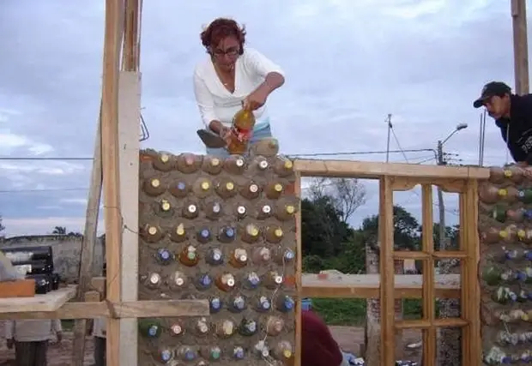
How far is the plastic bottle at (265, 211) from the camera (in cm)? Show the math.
Endpoints: (263, 201), (263, 219)
Real span ≈ 12.3 cm
Apparent span = 219 - 201 = 18 px
Focal length ≈ 670 px
Depth = focal length × real span / apparent span = 670 × 12.3 / 18 = 457.8 cm
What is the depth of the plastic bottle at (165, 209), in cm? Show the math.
Endpoints: (153, 208), (174, 208)
Real span ≈ 13.9 cm
Apparent span = 174 - 153 = 21 px
Depth = focal length × real span / apparent span = 670 × 13.9 / 21 = 443.5 cm
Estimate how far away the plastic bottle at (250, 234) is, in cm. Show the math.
Endpoints: (250, 223), (250, 243)
Real span ≈ 13.6 cm
Apparent span = 243 - 223 = 20 px
Depth = focal length × real span / apparent span = 670 × 13.6 / 20 = 455.6 cm
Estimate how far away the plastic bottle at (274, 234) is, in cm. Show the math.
Endpoints: (264, 234), (284, 234)
Real span ≈ 13.4 cm
Apparent span = 284 - 264 = 20 px
Depth = focal length × real span / apparent span = 670 × 13.4 / 20 = 448.9 cm
